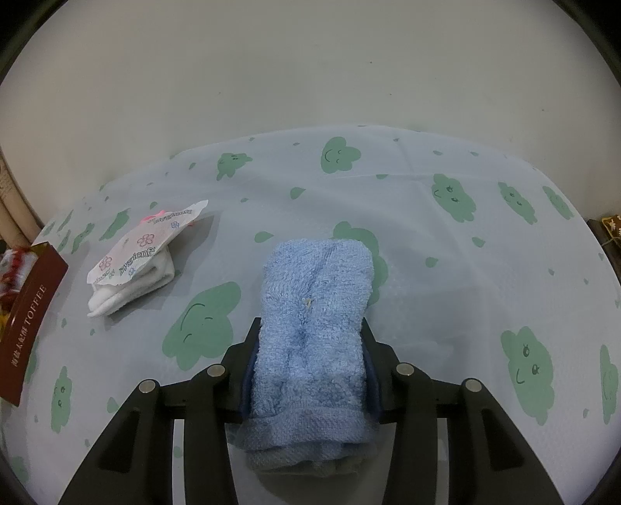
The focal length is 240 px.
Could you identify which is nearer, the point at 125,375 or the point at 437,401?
the point at 437,401

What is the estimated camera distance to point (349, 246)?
119 mm

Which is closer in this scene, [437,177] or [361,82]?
[437,177]

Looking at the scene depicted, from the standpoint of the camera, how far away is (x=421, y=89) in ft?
0.717

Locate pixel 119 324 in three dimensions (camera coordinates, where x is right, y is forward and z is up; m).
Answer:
(-0.145, 0.138, -0.046)

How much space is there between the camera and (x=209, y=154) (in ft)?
0.952

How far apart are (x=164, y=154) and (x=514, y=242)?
476mm

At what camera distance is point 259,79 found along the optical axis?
0.766ft

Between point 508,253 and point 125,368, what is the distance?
287mm

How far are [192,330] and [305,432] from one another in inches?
3.82

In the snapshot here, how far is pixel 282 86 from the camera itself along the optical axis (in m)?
0.242

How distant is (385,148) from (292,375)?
252mm

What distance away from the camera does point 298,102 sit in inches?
10.19

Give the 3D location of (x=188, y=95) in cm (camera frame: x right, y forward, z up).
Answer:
(-17.0, 24.5, 23.6)

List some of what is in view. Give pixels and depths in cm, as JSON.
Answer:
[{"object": "folded blue towel", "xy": [314, 311], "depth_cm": 9.9}, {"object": "counter", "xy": [446, 241], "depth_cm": 15.0}]

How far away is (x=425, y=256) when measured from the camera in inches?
5.69

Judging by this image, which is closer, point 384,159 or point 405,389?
point 405,389

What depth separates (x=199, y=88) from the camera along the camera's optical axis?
9.42 inches
